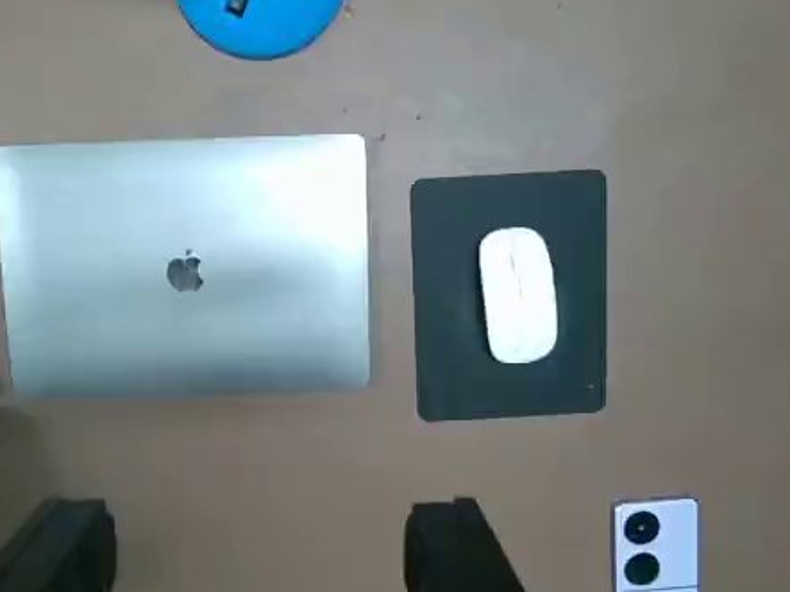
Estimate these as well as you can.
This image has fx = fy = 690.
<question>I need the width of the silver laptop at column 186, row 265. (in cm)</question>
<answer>Roughly 20.9 cm</answer>
